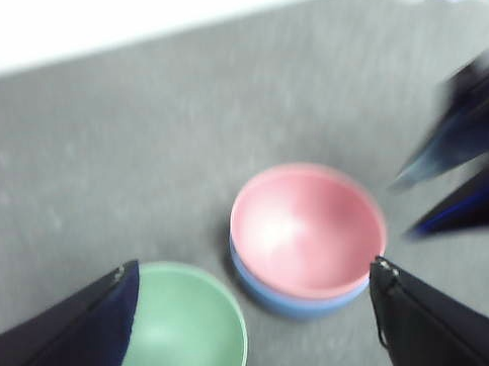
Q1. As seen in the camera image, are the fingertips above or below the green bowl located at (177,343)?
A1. The fingertips appear above the green bowl located at (177,343) in the camera image.

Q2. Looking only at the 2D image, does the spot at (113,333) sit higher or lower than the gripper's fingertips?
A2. The spot at (113,333) is lower in the 2D image.

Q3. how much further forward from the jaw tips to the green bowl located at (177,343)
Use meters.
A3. 0.239 meters in the pointing direction.

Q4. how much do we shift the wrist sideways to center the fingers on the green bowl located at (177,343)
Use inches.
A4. 2.9 inches left.

